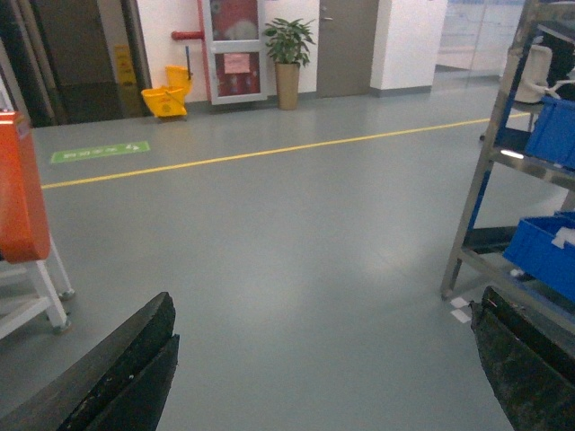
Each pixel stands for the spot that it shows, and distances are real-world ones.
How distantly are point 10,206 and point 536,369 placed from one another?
125.8 cm

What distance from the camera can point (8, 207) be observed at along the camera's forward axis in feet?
3.29

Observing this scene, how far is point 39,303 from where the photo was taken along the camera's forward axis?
1.28m

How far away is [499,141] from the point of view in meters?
1.23

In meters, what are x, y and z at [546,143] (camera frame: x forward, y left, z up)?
(1.125, -0.779, 0.254)

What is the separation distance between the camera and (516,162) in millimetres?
1158

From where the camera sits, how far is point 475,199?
1330 mm

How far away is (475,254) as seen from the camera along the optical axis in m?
1.41

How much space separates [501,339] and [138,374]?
3.37 inches

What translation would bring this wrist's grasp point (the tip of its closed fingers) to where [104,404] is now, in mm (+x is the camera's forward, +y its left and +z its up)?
(-28, 47, -13)

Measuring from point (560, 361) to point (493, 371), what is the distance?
0.067ft

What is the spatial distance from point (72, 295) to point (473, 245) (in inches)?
66.77

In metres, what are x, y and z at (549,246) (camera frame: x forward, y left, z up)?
(1.250, -0.874, -0.076)

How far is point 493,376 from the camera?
0.09 meters

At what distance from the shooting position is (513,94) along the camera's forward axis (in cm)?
114.4

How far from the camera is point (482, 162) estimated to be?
1.26m

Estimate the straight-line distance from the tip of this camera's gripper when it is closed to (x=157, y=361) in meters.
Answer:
0.04

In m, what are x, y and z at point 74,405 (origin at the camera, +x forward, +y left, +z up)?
(0.065, 0.040, -0.033)

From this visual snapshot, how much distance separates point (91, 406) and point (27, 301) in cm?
154.4

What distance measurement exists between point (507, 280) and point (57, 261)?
171.6 cm
